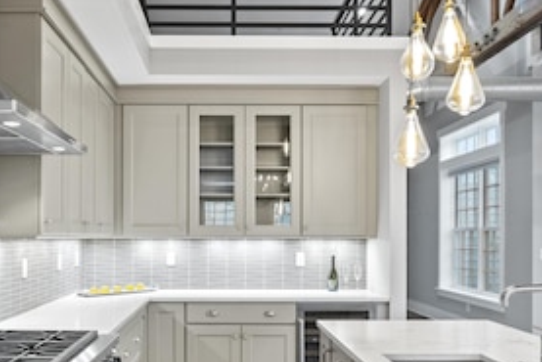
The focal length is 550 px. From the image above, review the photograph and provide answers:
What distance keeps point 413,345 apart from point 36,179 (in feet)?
6.39

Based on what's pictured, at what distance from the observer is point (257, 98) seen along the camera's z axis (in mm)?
4577

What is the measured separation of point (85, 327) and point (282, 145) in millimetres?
2450

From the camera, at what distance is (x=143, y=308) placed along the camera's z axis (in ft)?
12.8

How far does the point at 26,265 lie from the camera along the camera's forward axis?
10.7ft

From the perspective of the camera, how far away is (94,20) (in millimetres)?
3169

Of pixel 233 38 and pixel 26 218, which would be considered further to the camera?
pixel 233 38

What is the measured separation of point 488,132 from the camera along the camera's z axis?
23.1 feet

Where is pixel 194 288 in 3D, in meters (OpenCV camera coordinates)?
(-0.67, 0.94, 4.69)

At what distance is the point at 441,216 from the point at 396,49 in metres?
4.27

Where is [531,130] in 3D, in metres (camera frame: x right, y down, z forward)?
(2.71, -0.49, 6.17)

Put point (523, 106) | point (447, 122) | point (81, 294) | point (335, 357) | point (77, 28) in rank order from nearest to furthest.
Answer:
point (335, 357), point (77, 28), point (81, 294), point (523, 106), point (447, 122)

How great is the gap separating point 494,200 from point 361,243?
2.83m

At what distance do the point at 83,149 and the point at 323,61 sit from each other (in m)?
2.23

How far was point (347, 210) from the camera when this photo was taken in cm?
457

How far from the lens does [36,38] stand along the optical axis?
8.69 ft

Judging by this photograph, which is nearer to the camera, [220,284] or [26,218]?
[26,218]

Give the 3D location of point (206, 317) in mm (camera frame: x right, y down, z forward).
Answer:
(-503, 1055, 4111)

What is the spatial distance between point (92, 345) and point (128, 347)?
1.00 m

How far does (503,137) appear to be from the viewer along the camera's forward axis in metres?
6.49

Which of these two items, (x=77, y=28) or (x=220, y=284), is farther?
(x=220, y=284)

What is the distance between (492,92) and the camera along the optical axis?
5.17 meters

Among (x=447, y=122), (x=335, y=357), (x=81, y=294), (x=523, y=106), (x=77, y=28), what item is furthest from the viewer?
(x=447, y=122)
